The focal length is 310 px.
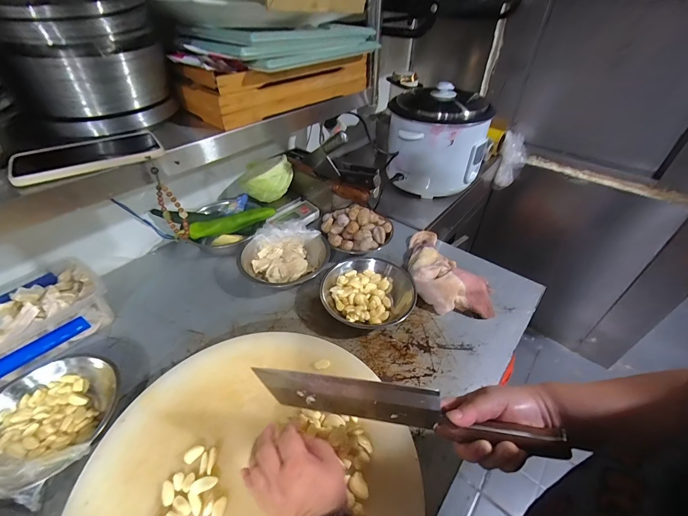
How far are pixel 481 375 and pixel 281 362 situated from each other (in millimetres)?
349

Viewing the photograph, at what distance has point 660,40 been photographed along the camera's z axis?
31.93 inches

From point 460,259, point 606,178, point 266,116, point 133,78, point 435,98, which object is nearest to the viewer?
point 133,78

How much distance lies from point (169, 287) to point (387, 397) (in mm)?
569

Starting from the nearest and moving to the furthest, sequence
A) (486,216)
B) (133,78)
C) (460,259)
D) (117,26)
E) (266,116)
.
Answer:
1. (117,26)
2. (133,78)
3. (266,116)
4. (460,259)
5. (486,216)

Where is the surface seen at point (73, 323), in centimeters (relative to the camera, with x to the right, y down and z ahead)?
(-48.8, 11.8, 55.9)

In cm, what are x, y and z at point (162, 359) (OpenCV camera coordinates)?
(-32.7, 18.2, 55.7)

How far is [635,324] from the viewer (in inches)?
49.62

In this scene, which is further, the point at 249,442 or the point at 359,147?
the point at 359,147

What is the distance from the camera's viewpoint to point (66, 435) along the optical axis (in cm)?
45.6

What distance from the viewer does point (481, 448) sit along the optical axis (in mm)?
317

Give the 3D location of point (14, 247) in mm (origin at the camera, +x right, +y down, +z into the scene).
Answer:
(-609, -20, 572)

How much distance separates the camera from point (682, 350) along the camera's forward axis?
130.4 centimetres

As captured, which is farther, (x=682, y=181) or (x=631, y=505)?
(x=682, y=181)

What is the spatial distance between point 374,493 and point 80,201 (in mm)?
524

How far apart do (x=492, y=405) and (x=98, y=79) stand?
65.3 cm

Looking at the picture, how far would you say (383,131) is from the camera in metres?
1.12

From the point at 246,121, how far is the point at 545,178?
1454 mm

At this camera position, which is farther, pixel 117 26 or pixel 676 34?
pixel 676 34

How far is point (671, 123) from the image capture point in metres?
1.06

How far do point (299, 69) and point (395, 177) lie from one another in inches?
18.79

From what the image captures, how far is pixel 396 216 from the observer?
3.461 ft

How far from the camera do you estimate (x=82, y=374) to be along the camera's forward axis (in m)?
0.51
